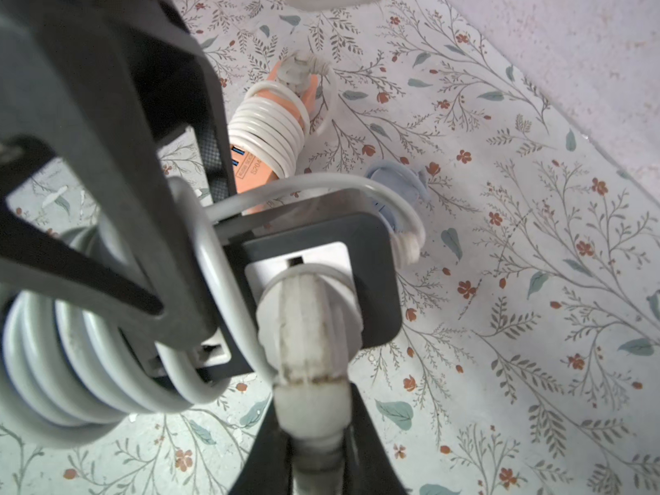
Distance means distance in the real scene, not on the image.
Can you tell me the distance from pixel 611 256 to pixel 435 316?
19.6 cm

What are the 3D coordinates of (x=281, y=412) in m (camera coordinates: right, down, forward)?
(-0.012, 0.036, 0.064)

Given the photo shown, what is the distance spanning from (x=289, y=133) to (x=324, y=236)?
209 mm

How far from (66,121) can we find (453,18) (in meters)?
0.495

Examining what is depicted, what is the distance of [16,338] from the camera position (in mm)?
70

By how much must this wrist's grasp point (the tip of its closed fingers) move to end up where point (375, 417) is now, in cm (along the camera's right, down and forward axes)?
(4.2, 8.7, 14.7)

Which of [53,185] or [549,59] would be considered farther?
[549,59]

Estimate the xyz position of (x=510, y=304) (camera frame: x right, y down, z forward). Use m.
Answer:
(0.173, 0.051, 0.277)

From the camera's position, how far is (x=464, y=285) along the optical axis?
28.0cm

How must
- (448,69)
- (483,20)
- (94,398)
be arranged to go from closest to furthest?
1. (94,398)
2. (448,69)
3. (483,20)

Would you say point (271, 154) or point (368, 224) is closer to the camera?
point (368, 224)

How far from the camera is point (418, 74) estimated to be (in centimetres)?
35.8

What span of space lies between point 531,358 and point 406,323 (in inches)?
4.53

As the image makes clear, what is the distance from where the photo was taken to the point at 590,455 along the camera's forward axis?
9.59 inches

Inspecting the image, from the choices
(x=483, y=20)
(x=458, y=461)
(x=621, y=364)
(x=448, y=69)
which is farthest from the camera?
(x=483, y=20)

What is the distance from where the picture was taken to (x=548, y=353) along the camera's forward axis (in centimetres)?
26.6

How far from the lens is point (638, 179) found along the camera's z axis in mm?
346

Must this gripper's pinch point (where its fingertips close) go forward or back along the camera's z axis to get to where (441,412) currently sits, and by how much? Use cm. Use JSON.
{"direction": "forward", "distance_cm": 15.1}

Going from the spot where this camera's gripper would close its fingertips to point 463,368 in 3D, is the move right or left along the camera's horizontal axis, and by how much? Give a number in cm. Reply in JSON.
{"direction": "right", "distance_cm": 12.4}

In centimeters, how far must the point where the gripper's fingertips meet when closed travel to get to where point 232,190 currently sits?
8.1

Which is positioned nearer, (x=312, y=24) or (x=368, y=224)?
(x=368, y=224)

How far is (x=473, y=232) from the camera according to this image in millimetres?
297

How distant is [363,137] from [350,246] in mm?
273

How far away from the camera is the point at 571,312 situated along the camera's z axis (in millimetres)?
278

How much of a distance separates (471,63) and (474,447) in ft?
1.330

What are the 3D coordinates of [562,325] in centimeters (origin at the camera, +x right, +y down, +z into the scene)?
(21.9, 6.9, 27.4)

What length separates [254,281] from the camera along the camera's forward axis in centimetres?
8.4
